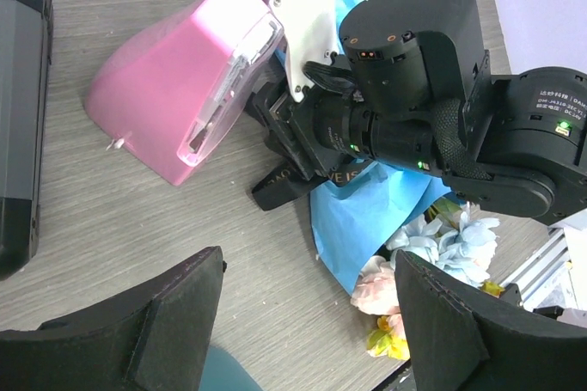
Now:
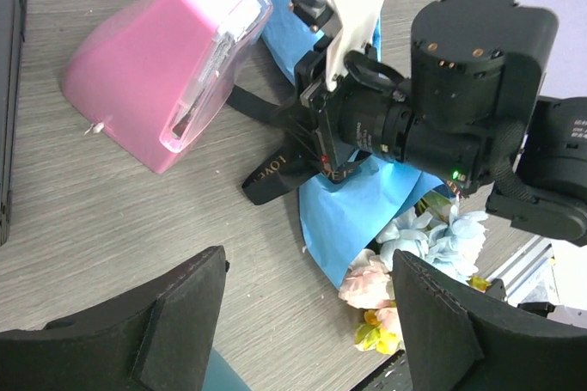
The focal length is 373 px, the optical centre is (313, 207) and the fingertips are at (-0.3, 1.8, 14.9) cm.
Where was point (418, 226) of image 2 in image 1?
[427, 233]
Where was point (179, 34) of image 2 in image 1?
[195, 58]
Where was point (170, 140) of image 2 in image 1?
[187, 154]
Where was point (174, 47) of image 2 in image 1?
[191, 69]
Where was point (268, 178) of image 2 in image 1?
[277, 184]
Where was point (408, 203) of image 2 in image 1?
[418, 210]
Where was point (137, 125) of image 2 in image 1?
[156, 141]
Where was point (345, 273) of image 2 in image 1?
[356, 280]
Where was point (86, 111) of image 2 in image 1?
[107, 128]
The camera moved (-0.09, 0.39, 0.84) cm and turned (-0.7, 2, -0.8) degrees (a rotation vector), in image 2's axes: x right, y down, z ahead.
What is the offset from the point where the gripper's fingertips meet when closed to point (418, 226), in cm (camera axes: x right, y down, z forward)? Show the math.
In image 1: (427, 233)
Lens distortion: small
Corrected for the turn = (427, 233) rotated by (0.7, -2, 0.8) degrees = (412, 230)
Disparity in x = 412 - 418 = -6 px, too small to triangulate
Depth by eye: about 38.9 cm
Right of the camera = (x - centre x) * depth / focal length = (418 - 313) * 38.9 / 373 = 11.0 cm
Down from the camera = (y - centre y) * depth / focal length = (226 - 207) * 38.9 / 373 = 2.0 cm
From the fingertips = (right, down, depth) - fingertips = (11.0, 2.0, 38.9) - (-0.3, 1.8, 14.9) = (11.3, 0.2, 24.0) cm
Between the fingers? no
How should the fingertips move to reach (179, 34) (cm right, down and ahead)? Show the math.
In image 1: (195, 58)
Lens distortion: small
Corrected for the turn = (195, 58) rotated by (0.7, -2, 0.8) degrees = (182, 49)
Disparity in y = 49 - 34 = 15 px
Pixels from centre = 49 - 207 = -158 px
Depth = (focal length * move down - pixels from centre * move ahead) / disparity = (373 * 0.39 - (-158) * 0.84) / 15 = (145.47 - (-132.72)) / 15 = 278.19 / 15 = 18.5 cm
Right of the camera = (x - centre x) * depth / focal length = (179 - 313) * 18.5 / 373 = -6.6 cm
Down from the camera = (y - centre y) * depth / focal length = (34 - 207) * 18.5 / 373 = -8.6 cm
From the fingertips = (right, down, depth) - fingertips = (-6.6, -8.6, 18.5) - (-0.3, 1.8, 14.9) = (-6.3, -10.4, 3.6) cm
Between the fingers? no
